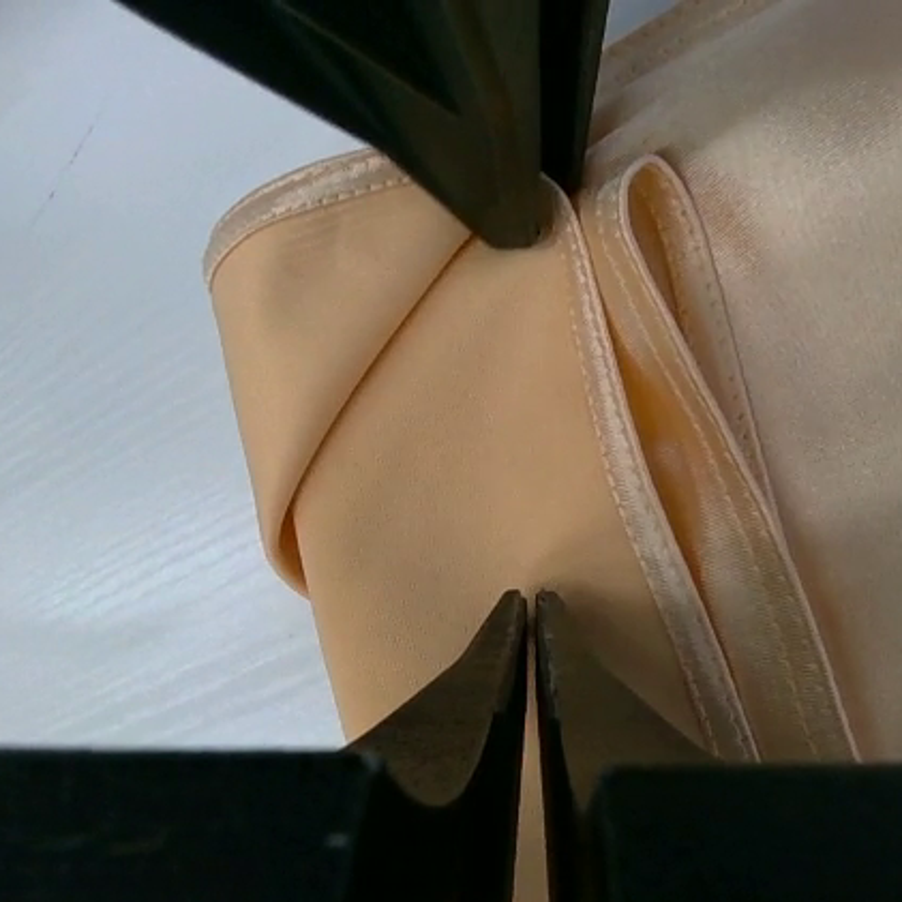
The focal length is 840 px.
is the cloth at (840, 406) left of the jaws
no
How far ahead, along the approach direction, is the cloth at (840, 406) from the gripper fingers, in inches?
~0.6 inches
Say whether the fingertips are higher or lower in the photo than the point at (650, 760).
higher
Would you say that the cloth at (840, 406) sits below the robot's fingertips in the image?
no
